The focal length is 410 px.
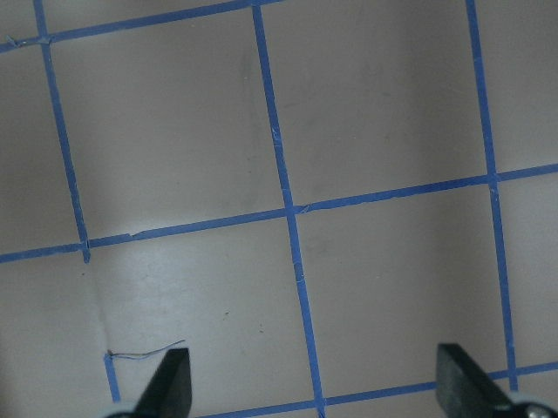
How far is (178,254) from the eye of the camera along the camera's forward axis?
48.2 cm

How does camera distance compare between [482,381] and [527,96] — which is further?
[527,96]

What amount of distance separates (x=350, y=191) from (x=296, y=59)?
6.38 inches

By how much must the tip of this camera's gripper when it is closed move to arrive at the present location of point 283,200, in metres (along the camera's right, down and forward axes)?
(-0.008, -0.067, 0.315)

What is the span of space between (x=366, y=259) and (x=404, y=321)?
90 mm

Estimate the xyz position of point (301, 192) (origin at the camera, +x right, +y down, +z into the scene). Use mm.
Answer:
(24, -19, 474)

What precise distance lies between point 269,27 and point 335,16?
7.4 cm

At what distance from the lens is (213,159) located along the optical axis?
0.471 m

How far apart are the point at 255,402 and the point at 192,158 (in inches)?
12.13

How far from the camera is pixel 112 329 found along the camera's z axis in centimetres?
49.1

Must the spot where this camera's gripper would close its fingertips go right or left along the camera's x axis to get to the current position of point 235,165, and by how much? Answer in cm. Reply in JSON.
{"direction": "left", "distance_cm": 6.4}

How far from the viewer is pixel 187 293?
1.596ft

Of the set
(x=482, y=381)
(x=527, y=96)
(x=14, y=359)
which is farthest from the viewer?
(x=14, y=359)

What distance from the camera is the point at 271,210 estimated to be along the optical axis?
0.476 m

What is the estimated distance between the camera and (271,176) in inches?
18.59

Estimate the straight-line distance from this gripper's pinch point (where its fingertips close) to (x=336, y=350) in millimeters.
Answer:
356

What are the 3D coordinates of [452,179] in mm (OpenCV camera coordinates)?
(200, -34, 471)

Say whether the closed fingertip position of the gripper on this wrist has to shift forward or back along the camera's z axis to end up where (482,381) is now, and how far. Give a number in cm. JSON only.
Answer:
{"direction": "back", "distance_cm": 4.4}

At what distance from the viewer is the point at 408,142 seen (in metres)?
0.467

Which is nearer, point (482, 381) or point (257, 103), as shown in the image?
point (482, 381)

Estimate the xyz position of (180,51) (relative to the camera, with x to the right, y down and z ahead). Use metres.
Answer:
(-0.114, -0.178, 0.459)

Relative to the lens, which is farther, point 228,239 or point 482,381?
point 228,239

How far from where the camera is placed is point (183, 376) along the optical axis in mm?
136

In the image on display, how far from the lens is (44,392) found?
500 mm

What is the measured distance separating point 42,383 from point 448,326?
50.3 cm

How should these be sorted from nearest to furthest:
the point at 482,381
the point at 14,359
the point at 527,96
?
the point at 482,381, the point at 527,96, the point at 14,359
